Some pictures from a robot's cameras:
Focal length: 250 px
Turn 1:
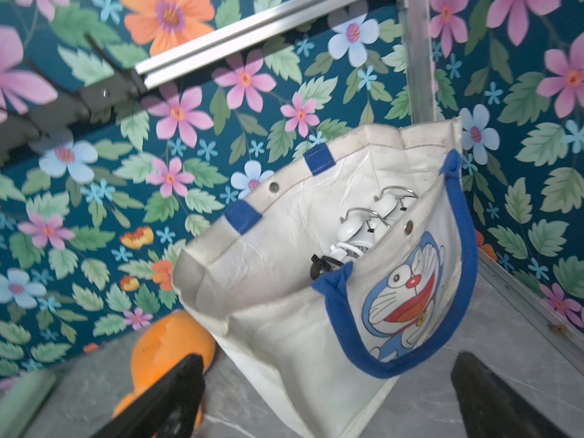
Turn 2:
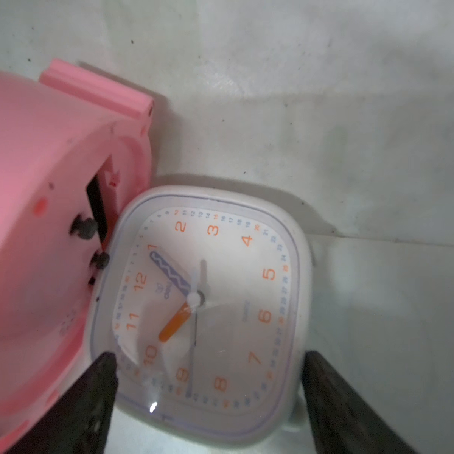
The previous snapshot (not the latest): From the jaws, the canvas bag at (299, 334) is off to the left as seen in the photo.
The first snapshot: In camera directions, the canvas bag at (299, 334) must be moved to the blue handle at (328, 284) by 0.023 m right, 0.046 m up and 0.034 m back.
